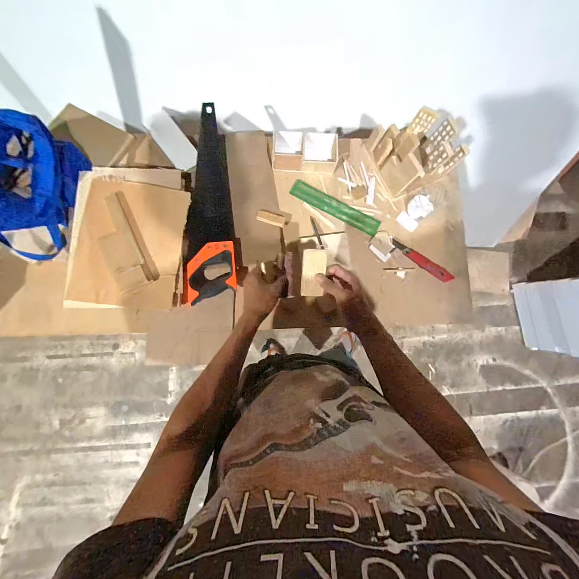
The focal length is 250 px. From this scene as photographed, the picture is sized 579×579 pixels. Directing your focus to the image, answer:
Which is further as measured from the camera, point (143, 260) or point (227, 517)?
point (143, 260)

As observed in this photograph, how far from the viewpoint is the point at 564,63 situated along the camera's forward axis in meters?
1.018

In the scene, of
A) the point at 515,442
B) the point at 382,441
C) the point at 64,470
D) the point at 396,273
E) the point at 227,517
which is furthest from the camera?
the point at 515,442

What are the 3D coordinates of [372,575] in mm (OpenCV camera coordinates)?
(48, 166, 143)

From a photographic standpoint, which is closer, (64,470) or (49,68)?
(49,68)

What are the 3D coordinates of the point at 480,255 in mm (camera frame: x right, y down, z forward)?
(1095, -196, 1412)

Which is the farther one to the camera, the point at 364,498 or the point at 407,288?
the point at 407,288

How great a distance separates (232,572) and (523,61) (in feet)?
6.198

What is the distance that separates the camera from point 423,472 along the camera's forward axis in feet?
0.672

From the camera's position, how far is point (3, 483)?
3.541ft

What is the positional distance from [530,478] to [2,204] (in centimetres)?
219.3

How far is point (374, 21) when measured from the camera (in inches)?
49.33

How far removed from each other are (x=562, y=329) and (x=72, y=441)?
7.516ft

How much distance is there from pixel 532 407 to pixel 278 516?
1754 millimetres

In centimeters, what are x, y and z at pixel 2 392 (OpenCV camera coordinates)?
(-124.1, 44.5, 106.6)

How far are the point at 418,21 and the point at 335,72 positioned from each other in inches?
30.31

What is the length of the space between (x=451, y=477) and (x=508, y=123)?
1723 mm

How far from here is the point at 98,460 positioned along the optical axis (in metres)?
1.167

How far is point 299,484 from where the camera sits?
0.205 metres

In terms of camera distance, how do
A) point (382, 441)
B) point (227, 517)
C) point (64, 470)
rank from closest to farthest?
point (227, 517) → point (382, 441) → point (64, 470)

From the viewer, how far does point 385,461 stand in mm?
220

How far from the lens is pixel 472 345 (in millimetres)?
1355

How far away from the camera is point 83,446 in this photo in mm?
1152
